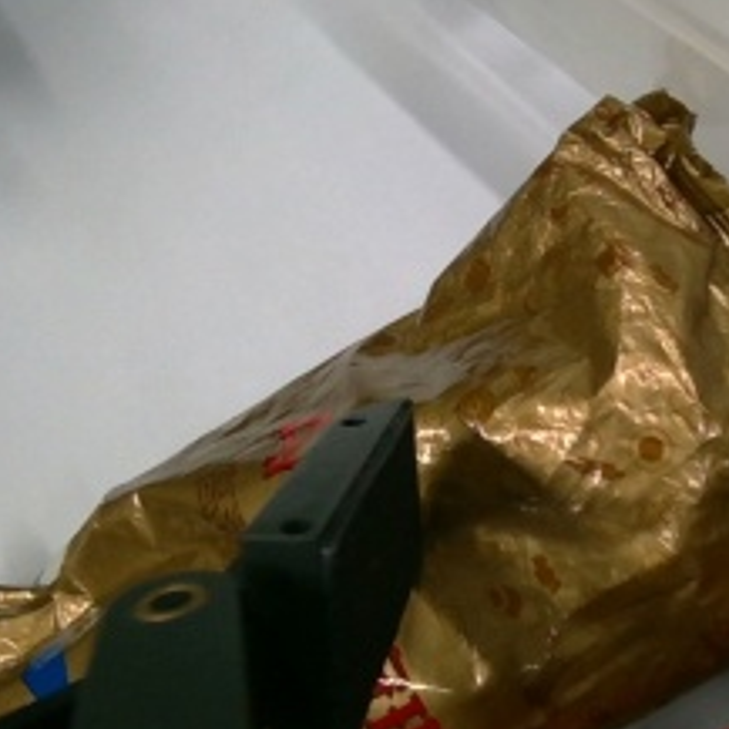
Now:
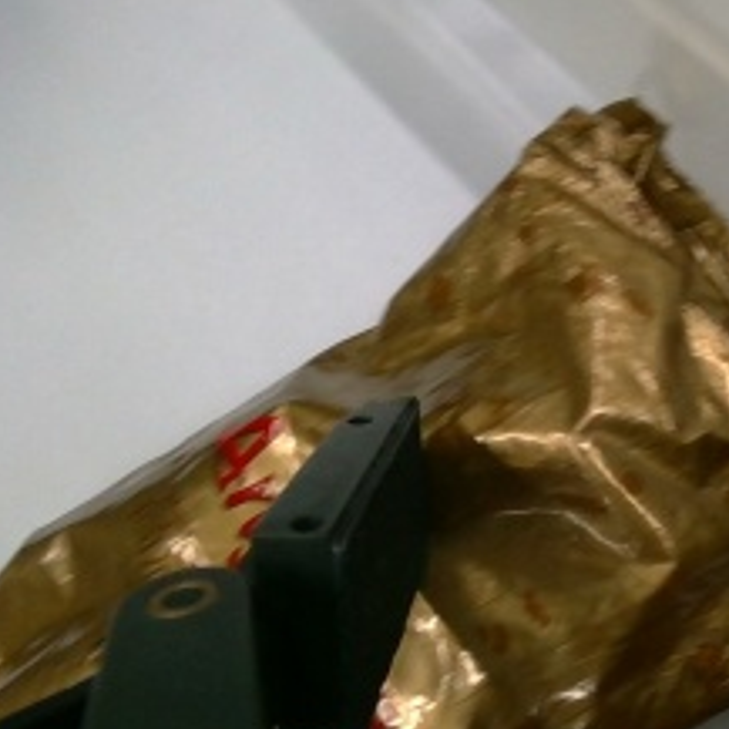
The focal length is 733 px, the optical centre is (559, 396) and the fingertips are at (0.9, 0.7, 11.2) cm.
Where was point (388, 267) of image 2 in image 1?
[421, 266]
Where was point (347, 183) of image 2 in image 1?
[384, 192]
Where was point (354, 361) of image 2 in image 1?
[399, 343]
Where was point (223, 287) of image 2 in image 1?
[273, 287]
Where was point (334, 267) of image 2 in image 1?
[373, 266]
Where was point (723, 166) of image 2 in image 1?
out of view
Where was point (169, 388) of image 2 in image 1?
[226, 374]
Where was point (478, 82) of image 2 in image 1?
[501, 98]
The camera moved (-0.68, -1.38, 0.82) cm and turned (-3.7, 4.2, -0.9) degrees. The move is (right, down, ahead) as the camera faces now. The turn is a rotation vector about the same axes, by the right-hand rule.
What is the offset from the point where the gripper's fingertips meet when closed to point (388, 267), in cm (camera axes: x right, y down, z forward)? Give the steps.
Match in image 1: (421, 266)
Lens distortion: small
With the camera's turn undone = (421, 266) rotated by (3.7, -4.2, 0.9) degrees = (365, 211)
Parallax in y = 211 - 267 = -56 px
Pixels from centre = 211 - 396 = -185 px
Depth = (focal length * move down - pixels from centre * move ahead) / parallax = (733 * (-1.38) - (-185) * 0.82) / (-56) = (-1011.54 - (-151.7)) / (-56) = -859.84 / (-56) = 15.4 cm
Right of the camera = (x - centre x) * depth / focal length = (388 - 559) * 15.4 / 733 = -3.6 cm
Down from the camera = (y - centre y) * depth / focal length = (267 - 396) * 15.4 / 733 = -2.7 cm
From the fingertips = (right, down, depth) - fingertips = (-3.6, -2.7, 15.4) - (0.9, 0.7, 11.2) = (-4.5, -3.4, 4.2) cm
Would the fingertips close on that exact spot? no
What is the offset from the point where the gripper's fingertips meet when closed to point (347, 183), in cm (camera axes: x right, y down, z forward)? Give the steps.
Match in image 1: (384, 192)
Lens distortion: small
With the camera's turn undone = (384, 192) rotated by (3.7, -4.2, 0.9) degrees = (326, 132)
Parallax in y = 132 - 183 = -51 px
Pixels from centre = 132 - 396 = -264 px
Depth = (focal length * move down - pixels from centre * move ahead) / parallax = (733 * (-1.38) - (-264) * 0.82) / (-51) = (-1011.54 - (-216.48)) / (-51) = -795.06 / (-51) = 15.6 cm
Right of the camera = (x - centre x) * depth / focal length = (347 - 559) * 15.6 / 733 = -4.5 cm
Down from the camera = (y - centre y) * depth / focal length = (183 - 396) * 15.6 / 733 = -4.5 cm
From the fingertips = (right, down, depth) - fingertips = (-4.5, -4.5, 15.6) - (0.9, 0.7, 11.2) = (-5.4, -5.2, 4.4) cm
Would the fingertips close on that exact spot? no
